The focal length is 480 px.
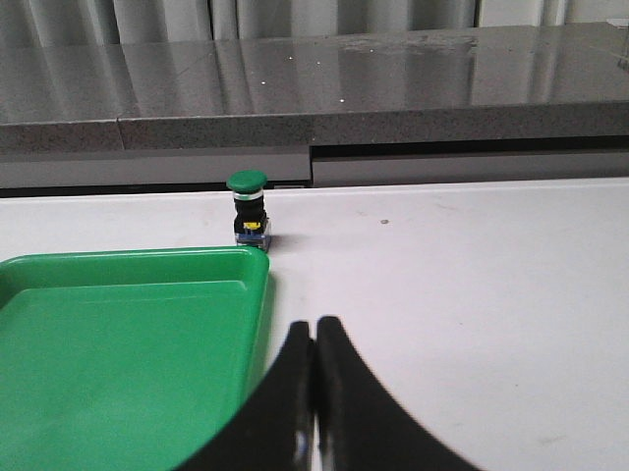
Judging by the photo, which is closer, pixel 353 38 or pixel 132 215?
pixel 132 215

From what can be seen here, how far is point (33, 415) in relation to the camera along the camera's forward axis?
0.32 metres

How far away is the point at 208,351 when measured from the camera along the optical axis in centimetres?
36.3

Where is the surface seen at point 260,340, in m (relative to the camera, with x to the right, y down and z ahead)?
(-0.038, 0.089, 0.369)

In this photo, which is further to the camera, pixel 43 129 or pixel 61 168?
pixel 61 168

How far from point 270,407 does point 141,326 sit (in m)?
0.35

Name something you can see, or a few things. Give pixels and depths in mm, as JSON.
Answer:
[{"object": "green tray", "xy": [119, 343], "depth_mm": 376}]

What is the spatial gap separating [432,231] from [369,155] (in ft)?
0.51

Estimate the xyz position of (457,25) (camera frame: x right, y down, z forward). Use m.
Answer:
(0.343, -0.467, 1.143)

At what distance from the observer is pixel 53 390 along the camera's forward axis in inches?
13.33

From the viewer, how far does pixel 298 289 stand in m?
0.43

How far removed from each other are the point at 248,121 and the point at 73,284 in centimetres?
25.6

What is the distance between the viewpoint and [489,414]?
0.995 feet

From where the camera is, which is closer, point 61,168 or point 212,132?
point 212,132

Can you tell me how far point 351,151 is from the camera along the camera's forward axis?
2.017 feet

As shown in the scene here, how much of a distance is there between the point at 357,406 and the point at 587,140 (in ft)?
2.01

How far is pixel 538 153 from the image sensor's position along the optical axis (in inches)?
23.16

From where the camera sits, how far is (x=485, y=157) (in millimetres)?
590
